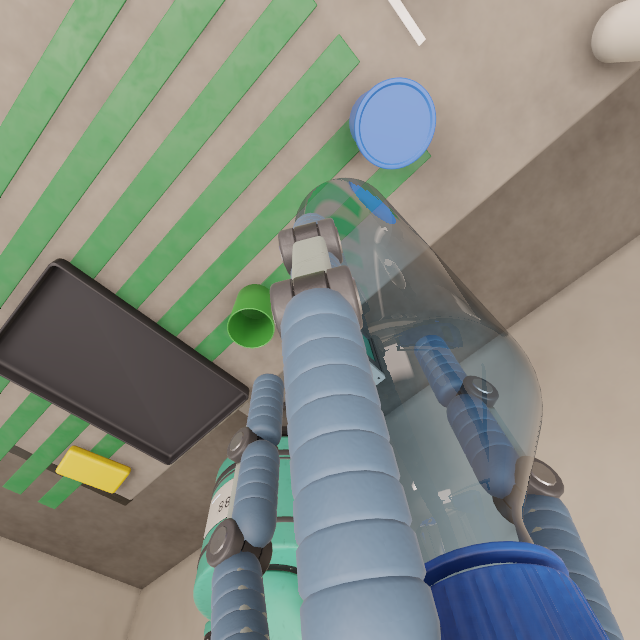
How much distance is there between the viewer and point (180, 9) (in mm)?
495

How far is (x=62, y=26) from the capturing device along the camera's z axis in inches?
19.54

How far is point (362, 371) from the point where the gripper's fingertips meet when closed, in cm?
11.2

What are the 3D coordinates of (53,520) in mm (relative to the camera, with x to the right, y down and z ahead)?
(-1506, 1133, 2180)

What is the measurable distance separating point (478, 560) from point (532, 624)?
0.011m

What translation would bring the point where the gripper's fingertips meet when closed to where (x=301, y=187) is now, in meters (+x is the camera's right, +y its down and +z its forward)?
(-0.038, -0.219, 0.436)

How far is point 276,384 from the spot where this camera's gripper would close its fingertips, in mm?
41

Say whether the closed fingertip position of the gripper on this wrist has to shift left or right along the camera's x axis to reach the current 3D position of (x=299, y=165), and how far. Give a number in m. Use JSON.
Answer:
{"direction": "left", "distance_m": 0.041}

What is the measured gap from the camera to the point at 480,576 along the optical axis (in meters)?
0.061

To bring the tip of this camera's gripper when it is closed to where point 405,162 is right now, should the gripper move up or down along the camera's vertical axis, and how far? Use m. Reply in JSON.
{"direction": "up", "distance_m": 0.210}

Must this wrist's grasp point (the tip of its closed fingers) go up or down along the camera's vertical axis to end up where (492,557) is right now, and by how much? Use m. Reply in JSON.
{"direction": "down", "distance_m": 0.031}

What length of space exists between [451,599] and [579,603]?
0.77 inches

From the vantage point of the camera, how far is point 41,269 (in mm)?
656

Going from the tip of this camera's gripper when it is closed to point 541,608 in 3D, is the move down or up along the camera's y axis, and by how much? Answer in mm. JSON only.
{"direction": "down", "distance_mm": 33}

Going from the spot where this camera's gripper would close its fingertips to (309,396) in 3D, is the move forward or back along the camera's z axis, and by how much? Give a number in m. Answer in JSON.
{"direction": "back", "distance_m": 0.116}

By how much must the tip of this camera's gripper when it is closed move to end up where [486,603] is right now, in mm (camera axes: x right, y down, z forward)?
(16, 34, -118)

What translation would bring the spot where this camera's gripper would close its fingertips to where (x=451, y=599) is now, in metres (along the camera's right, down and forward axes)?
(0.012, 0.035, -0.115)

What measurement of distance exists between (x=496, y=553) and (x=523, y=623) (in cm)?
1.0

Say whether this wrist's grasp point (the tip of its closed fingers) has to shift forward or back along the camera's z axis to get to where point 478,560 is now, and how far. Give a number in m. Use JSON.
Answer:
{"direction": "back", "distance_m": 0.111}

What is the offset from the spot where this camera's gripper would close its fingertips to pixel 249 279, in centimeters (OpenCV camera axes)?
(-13.4, -8.1, 51.2)
